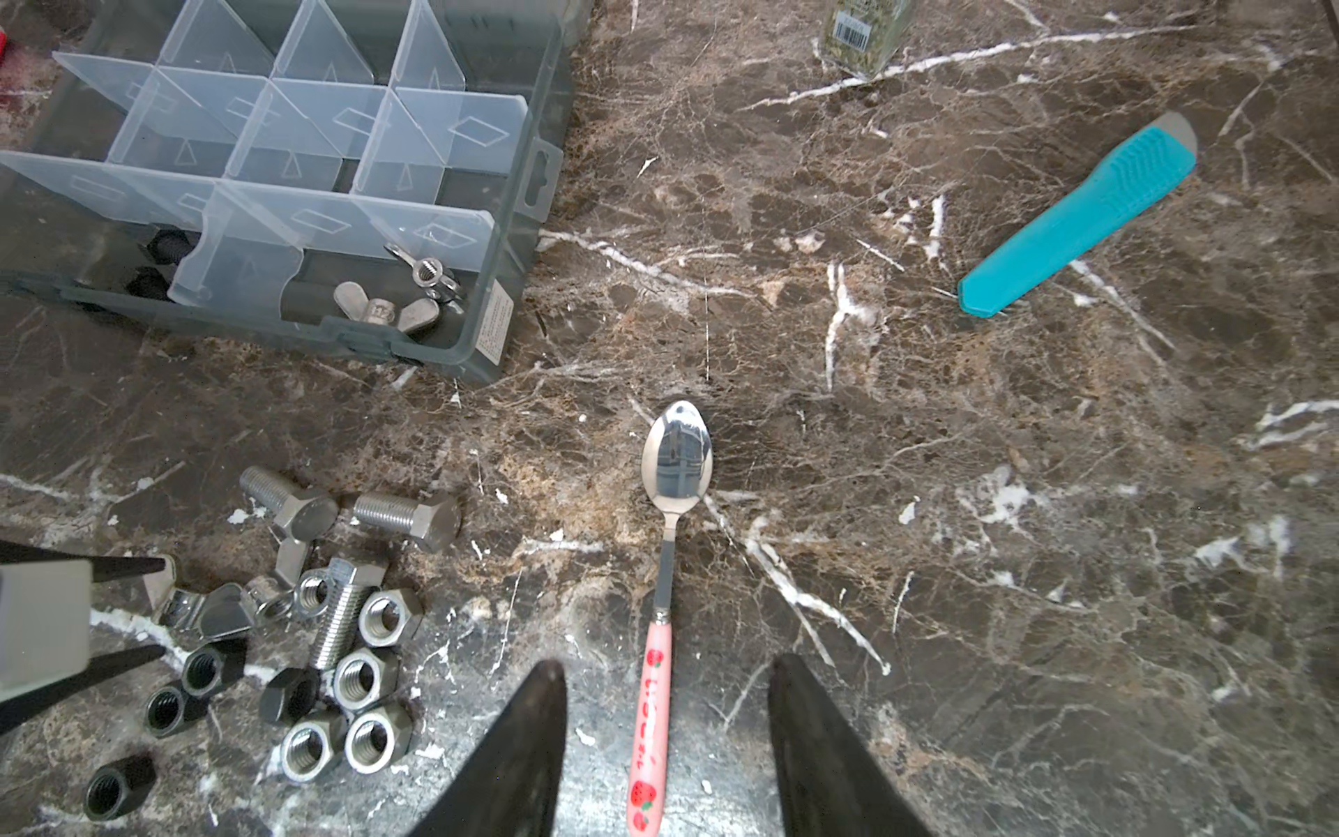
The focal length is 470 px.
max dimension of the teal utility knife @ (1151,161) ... 154 mm
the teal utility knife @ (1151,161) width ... 28 mm
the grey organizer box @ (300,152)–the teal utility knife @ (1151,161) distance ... 473 mm
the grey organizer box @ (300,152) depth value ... 275 mm
